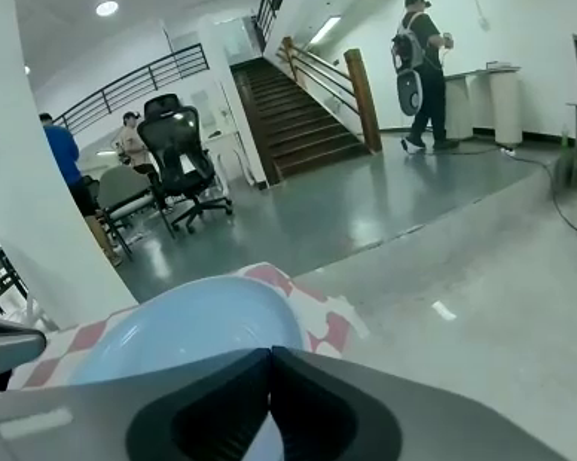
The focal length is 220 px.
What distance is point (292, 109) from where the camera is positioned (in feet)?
11.075

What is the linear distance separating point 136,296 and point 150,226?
68.01 inches

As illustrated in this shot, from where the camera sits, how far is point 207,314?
23.6 cm

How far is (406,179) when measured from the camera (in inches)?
62.19

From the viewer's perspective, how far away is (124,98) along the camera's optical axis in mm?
4458

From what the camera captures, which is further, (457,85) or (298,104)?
(298,104)

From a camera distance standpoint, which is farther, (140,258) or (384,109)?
(384,109)

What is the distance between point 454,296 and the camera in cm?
70.4

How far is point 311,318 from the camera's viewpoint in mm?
321

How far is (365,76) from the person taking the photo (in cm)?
226.8

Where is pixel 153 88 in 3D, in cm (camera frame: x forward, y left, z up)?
(464.1, 340.7, 371.4)

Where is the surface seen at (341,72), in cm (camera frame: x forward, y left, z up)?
(257.0, -71.4, 207.2)

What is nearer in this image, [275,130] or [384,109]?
[275,130]

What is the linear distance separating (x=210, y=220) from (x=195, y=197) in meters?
0.269

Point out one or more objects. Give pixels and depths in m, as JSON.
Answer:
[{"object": "plate", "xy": [176, 326], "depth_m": 0.186}]

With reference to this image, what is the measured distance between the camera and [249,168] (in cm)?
278.8

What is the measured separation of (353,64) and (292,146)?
48.86 inches

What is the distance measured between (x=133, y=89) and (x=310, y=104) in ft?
15.509
